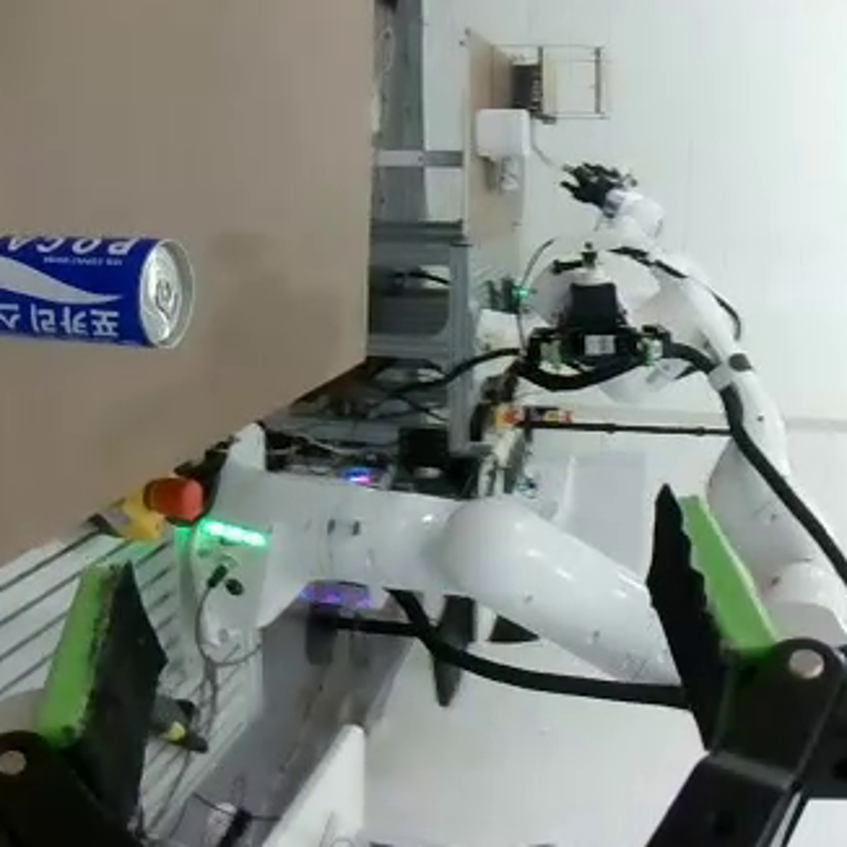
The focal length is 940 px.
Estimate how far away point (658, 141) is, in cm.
442.3
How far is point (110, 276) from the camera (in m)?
0.42
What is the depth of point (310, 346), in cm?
100.9
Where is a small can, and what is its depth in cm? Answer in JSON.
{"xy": [107, 292], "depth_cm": 42.5}
